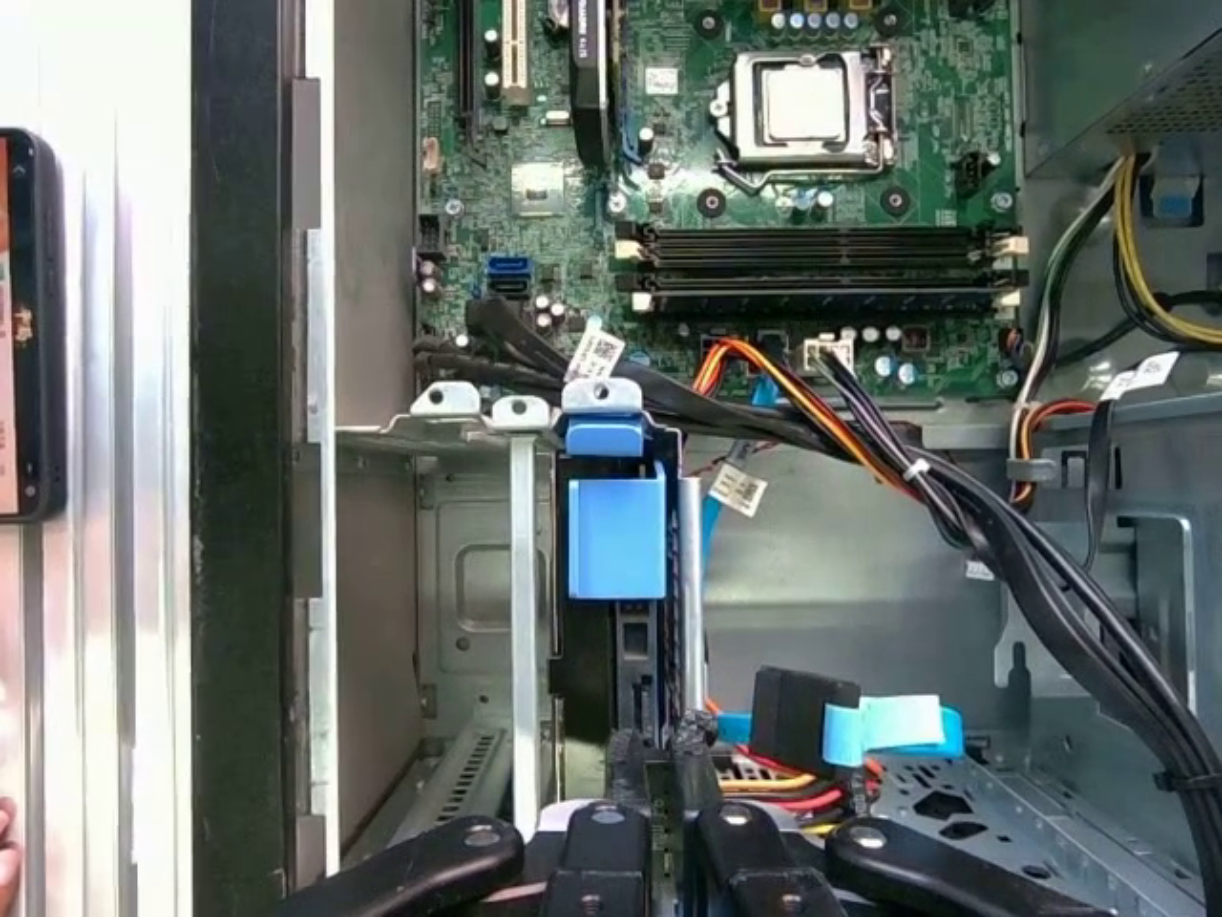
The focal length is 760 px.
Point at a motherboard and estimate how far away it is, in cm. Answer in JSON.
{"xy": [684, 172], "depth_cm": 30.7}
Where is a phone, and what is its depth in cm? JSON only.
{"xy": [31, 228], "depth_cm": 31.5}
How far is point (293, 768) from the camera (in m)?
0.15
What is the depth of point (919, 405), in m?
0.31
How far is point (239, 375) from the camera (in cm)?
14.8
